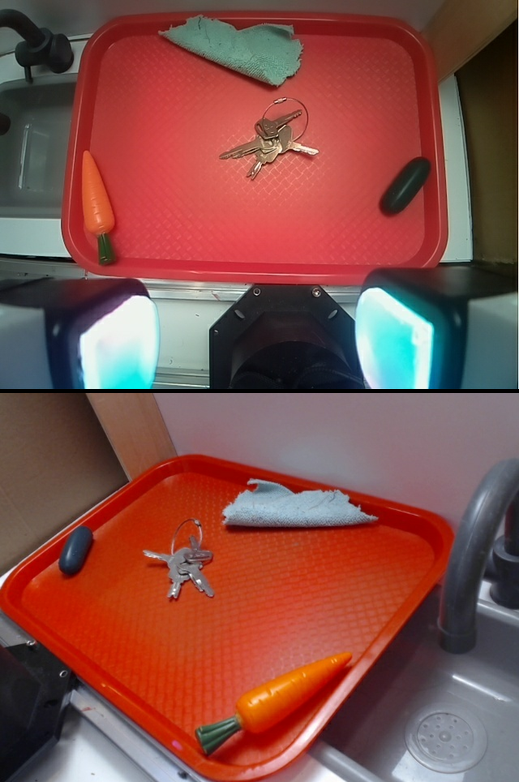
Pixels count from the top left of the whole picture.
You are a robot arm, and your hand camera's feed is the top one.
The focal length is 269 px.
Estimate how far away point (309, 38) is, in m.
0.311
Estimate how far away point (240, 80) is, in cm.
31.1
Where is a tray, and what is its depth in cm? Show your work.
Pixel: (162, 235)
Endpoints: (70, 142), (442, 152)
Apparent size = √((442 - 70)² + (152 - 142)²) = 372 px
Real size ≈ 42.0 cm
Depth = focal length × real size / apparent size = 269 × 42.0 / 372 = 30.4 cm
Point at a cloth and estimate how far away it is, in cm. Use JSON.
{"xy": [240, 43], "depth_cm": 30.2}
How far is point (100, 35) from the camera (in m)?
0.315
